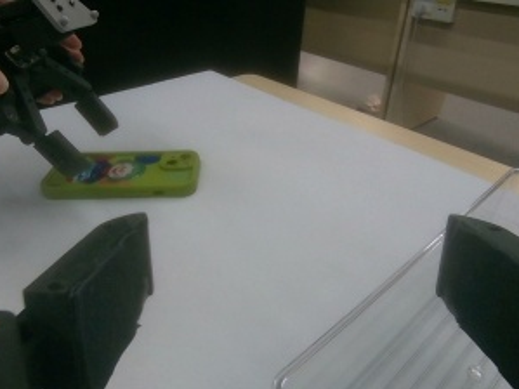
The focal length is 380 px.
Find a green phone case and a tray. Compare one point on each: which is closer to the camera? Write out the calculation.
Green phone case: pixel (127, 174), depth ≈ 38.0 cm
Tray: pixel (396, 363), depth ≈ 22.9 cm
Compare the depths: 22.9 < 38.0
Closer to the camera: tray
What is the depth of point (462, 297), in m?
0.089
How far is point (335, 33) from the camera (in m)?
1.844
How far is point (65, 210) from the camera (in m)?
0.349
